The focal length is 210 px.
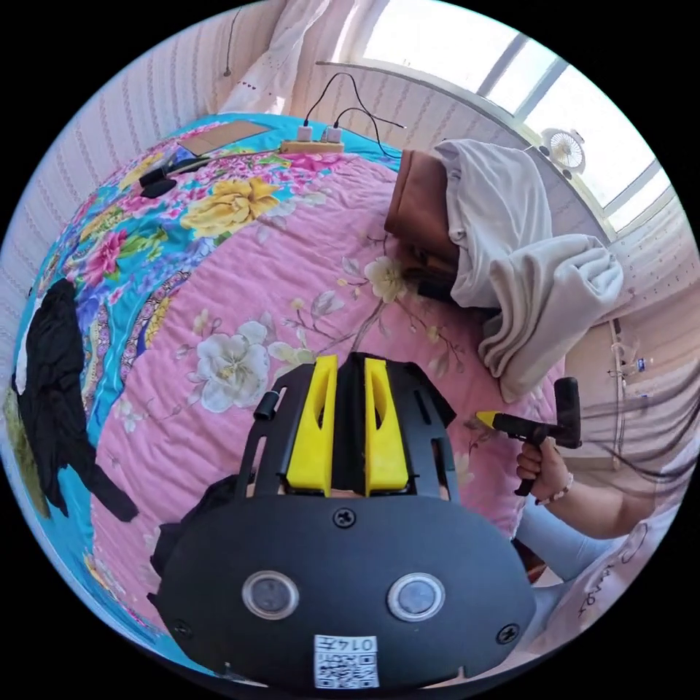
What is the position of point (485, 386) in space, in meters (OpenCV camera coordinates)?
(0.281, 0.062, 0.373)

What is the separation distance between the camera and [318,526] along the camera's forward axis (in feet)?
0.145

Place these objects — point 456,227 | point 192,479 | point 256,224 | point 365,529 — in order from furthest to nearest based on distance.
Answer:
1. point 256,224
2. point 456,227
3. point 192,479
4. point 365,529

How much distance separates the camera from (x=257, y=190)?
0.390 meters

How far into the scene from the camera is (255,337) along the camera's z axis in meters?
0.294

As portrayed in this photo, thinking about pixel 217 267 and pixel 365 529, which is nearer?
pixel 365 529

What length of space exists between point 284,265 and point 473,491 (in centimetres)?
56.4

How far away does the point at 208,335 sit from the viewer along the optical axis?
282 millimetres

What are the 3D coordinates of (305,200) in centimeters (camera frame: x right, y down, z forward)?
(-11.4, -38.4, 40.8)

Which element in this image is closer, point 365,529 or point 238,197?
point 365,529

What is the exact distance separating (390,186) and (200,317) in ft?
1.983

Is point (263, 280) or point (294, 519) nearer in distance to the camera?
point (294, 519)

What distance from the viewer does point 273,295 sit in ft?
1.051

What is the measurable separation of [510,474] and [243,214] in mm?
849

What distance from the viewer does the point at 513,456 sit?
13.60 inches

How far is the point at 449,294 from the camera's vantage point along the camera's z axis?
0.378 meters

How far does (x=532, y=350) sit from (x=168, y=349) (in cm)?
62.0

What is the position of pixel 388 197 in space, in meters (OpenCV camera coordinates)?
(0.099, -0.430, 0.452)

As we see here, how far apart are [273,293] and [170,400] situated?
24.8 cm

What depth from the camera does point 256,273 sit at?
12.88 inches

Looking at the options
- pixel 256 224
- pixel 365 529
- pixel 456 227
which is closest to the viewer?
pixel 365 529

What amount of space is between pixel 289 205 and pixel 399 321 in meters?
0.376

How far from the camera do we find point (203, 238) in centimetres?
32.1
